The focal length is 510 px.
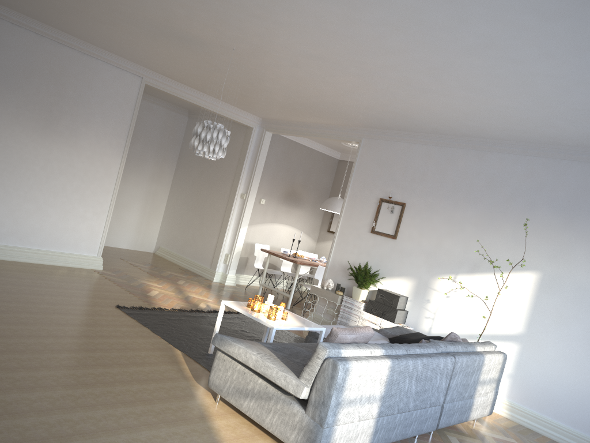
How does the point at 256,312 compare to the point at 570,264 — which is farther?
the point at 570,264

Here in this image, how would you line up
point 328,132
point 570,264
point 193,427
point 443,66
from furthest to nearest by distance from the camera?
point 328,132 → point 570,264 → point 443,66 → point 193,427

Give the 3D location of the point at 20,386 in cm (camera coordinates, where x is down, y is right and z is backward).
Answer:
(95, -166, -309)

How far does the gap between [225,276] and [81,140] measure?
3.14 m

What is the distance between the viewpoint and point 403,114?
5.59 metres

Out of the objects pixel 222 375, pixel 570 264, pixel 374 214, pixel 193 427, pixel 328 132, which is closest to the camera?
pixel 193 427

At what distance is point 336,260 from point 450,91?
3145 millimetres

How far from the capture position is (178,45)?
5221mm

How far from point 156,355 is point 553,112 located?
12.6 feet

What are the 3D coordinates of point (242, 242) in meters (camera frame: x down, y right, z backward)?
(0.22, -0.88, -8.51)

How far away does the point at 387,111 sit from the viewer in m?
5.65

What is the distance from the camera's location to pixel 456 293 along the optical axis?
5.74 meters

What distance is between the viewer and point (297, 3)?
11.1ft

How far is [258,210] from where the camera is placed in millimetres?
8823

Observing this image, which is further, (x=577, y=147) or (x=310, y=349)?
(x=577, y=147)

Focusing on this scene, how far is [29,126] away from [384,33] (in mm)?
4532

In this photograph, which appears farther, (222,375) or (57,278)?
(57,278)

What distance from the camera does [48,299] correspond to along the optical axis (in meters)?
5.00

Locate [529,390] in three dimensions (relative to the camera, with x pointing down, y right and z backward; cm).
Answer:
(160, 233, -507)

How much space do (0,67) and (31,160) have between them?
1.07m

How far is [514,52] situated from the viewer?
3.24 metres

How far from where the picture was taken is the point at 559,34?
113 inches

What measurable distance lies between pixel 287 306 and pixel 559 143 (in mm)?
4350
